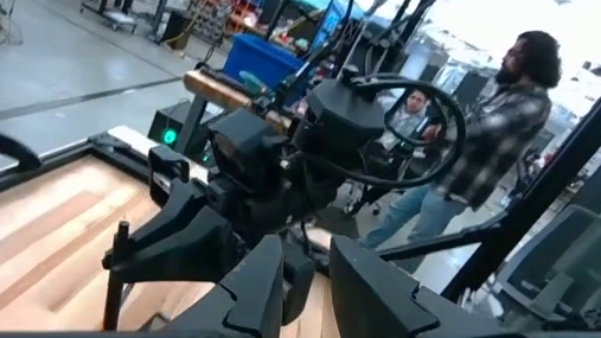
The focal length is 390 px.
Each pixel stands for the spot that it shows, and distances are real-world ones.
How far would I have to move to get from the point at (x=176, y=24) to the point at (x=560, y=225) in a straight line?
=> approximately 5.21 metres
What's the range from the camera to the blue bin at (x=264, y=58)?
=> approximately 1.96 metres
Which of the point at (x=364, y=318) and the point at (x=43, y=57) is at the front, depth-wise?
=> the point at (x=364, y=318)
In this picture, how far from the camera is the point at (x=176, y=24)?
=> approximately 5.52 metres
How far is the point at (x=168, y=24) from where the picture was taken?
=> approximately 5.54 metres
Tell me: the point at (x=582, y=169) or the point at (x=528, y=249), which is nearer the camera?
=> the point at (x=582, y=169)
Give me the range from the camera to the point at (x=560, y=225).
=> approximately 2.26 metres
